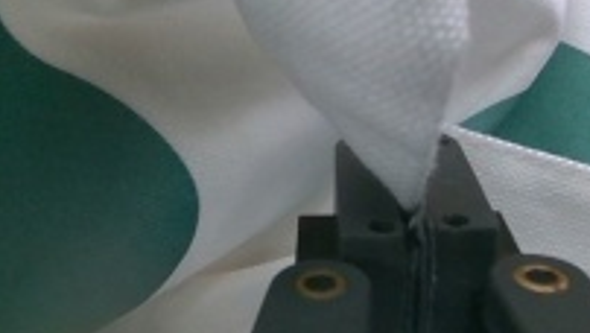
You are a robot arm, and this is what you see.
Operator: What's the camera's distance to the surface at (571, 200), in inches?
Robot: Depth: 4.8 in.
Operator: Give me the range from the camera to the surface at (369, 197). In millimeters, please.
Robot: The camera is 88 mm from the surface at (369, 197).
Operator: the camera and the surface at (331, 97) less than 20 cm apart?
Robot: Yes
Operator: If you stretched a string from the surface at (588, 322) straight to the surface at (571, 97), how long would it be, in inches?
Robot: Around 5.6 in.
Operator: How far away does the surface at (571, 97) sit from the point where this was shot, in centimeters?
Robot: Estimated at 18.8 cm.
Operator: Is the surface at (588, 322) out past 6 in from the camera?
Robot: No
